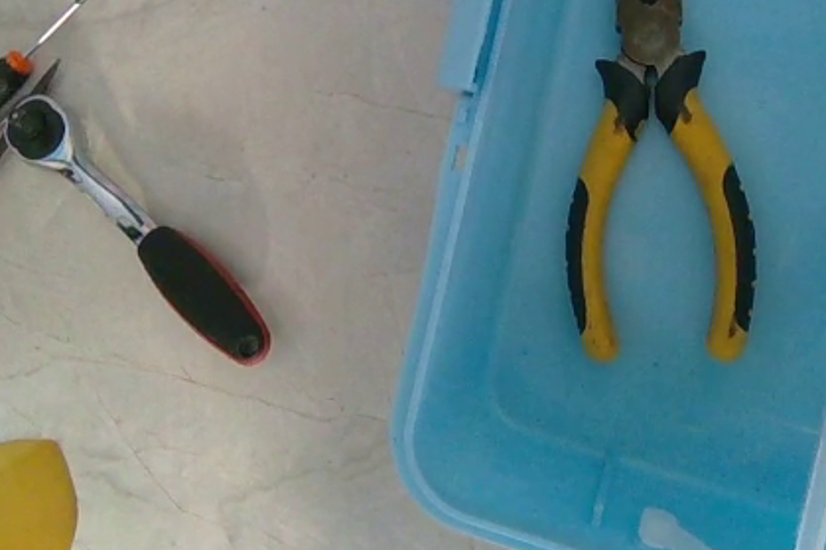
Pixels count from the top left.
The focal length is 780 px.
Suppose the pliers at x=651, y=32 gets nudged to the left in the picture; would it end up more centred?
Answer:
yes
A stop to keep the pliers at x=651, y=32 from being dragged toward the gripper should go on which side of the pliers at x=651, y=32, right or left, in the camera's view?
Answer:
left
